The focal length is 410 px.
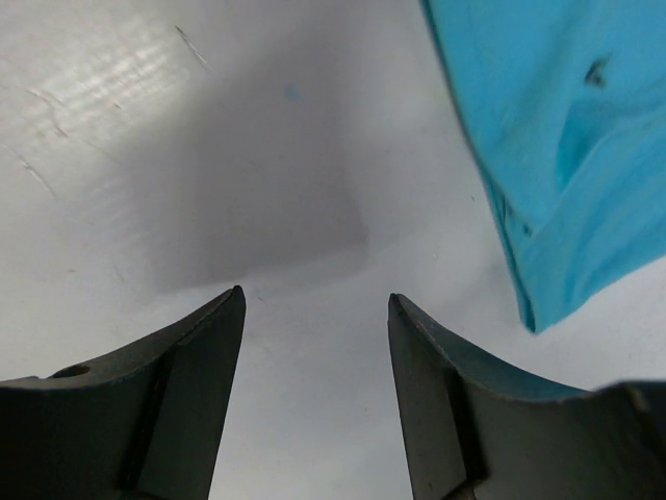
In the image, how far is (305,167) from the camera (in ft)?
0.49

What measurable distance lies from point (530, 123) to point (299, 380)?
0.487ft

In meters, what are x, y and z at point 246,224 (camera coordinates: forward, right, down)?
(0.154, -0.032, -0.011)

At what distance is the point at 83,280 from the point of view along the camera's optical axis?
0.15m

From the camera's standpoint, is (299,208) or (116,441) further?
(299,208)

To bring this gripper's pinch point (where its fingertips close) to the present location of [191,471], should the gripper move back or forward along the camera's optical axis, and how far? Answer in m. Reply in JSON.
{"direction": "back", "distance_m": 0.050}

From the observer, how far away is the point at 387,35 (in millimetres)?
138

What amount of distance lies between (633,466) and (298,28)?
0.448ft

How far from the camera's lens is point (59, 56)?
0.12 metres

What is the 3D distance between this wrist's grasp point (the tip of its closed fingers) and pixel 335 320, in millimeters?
37

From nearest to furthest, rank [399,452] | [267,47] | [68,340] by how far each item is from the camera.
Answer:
[267,47], [68,340], [399,452]

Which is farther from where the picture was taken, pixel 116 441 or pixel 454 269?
pixel 454 269

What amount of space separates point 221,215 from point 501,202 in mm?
115

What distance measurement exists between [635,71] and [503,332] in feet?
0.43

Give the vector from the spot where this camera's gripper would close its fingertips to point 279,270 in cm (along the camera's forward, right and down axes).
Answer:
(1.6, -1.5, -1.1)

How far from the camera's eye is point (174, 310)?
0.16m

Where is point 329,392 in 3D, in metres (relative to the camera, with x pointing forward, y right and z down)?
(0.201, -0.001, 0.069)

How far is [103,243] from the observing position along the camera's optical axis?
14.3 cm

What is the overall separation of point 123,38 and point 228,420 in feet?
0.53

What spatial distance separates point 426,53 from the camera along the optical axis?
143 millimetres

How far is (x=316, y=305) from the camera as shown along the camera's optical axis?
0.18 meters

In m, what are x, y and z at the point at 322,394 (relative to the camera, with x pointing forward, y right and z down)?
(0.201, -0.005, 0.070)

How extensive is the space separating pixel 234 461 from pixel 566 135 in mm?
214

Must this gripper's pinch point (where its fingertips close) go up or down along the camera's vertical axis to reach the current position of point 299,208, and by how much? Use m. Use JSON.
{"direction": "up", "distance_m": 0.034}

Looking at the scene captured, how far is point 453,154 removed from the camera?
0.16 m

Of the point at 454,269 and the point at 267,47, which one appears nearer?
the point at 267,47

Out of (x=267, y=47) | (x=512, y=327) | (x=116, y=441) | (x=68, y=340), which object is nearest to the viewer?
(x=116, y=441)
